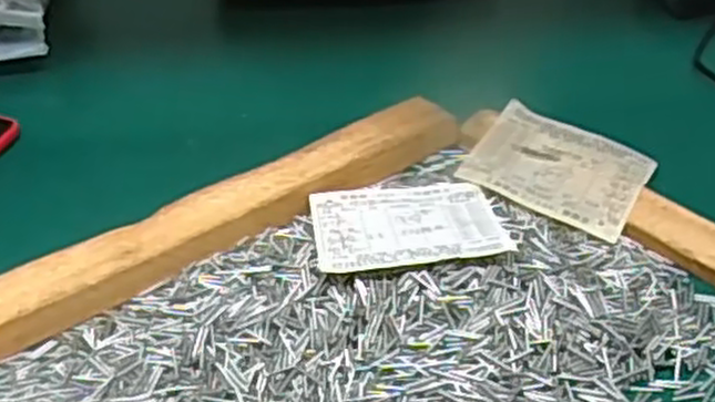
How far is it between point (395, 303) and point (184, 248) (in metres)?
0.130

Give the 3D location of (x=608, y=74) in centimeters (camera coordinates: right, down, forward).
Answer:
(21.0, -10.6, 69.8)

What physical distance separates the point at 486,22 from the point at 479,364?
1.451 ft

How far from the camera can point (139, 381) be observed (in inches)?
16.93

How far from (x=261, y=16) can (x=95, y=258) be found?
383 millimetres

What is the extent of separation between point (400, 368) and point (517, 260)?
10.2 cm

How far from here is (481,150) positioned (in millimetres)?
558

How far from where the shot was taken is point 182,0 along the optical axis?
78.5cm

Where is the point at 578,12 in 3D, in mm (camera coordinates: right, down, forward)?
(200, -171, 756)

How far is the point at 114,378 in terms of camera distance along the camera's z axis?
43.2 cm

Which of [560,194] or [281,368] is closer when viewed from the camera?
[281,368]

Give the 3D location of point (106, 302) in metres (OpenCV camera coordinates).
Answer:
(-0.142, 0.058, 0.473)

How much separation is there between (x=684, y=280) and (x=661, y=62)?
25.3 centimetres

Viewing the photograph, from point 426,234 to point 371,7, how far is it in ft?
1.295

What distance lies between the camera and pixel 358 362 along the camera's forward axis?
1.425ft

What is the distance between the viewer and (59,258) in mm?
481

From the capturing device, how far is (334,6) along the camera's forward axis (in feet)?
2.689

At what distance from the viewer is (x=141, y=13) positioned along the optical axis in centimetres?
78.5

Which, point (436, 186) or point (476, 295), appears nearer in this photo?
point (476, 295)

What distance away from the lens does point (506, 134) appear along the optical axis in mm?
568

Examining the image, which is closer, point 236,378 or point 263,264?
point 236,378
